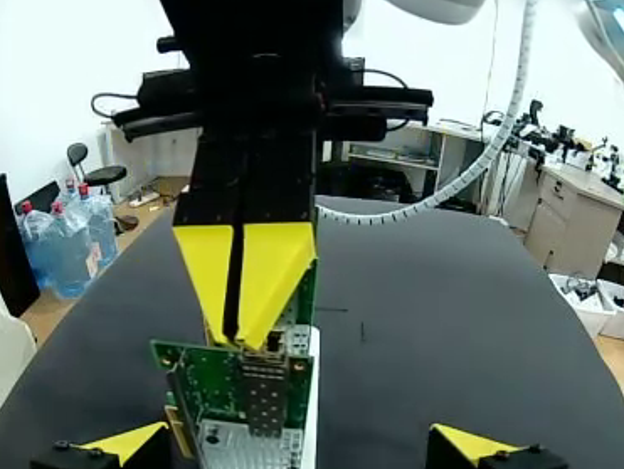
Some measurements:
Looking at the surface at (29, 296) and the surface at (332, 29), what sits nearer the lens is the surface at (332, 29).
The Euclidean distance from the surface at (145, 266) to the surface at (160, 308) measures 10 centimetres.
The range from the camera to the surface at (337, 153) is 250 centimetres.
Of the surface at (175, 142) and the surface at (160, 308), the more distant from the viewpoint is the surface at (175, 142).
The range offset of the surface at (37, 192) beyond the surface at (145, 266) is 137 centimetres.
